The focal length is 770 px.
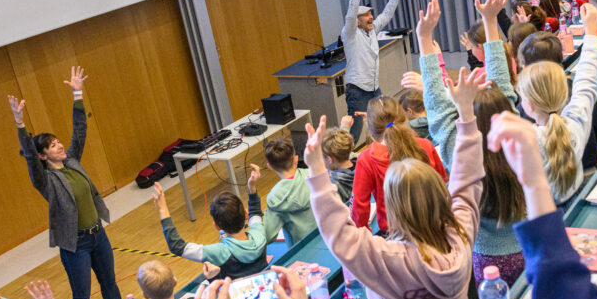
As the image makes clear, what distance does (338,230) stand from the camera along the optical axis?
7.10ft

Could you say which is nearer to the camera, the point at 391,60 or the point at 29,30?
the point at 29,30

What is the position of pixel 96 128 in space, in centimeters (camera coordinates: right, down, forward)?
(-182, -18, 740)

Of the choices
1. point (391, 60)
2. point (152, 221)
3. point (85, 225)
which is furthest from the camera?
point (391, 60)

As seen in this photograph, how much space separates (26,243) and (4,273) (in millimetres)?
522

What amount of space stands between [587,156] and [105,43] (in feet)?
17.6

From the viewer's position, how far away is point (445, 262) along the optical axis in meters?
2.18

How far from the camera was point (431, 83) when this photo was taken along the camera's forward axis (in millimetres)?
3299

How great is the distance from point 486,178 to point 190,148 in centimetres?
459

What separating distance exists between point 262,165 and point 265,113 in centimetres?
65

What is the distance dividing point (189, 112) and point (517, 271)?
6139 millimetres

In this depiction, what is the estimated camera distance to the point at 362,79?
7.03 metres

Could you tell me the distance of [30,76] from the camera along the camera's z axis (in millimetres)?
6892

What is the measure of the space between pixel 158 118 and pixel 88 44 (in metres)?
1.05

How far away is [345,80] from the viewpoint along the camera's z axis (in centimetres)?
721

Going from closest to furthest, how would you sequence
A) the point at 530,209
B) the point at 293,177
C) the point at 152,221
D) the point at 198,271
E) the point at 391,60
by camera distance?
1. the point at 530,209
2. the point at 293,177
3. the point at 198,271
4. the point at 152,221
5. the point at 391,60

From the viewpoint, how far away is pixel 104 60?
7.50 meters

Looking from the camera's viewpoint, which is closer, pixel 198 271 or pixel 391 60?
pixel 198 271

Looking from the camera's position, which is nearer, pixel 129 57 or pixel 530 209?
pixel 530 209

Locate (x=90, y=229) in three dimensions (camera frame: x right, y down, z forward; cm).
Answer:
(-123, 49, 482)

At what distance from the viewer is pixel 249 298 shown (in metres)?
3.22

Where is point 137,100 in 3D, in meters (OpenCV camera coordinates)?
(-1.53, -0.46, 7.80)

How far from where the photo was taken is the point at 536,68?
267cm
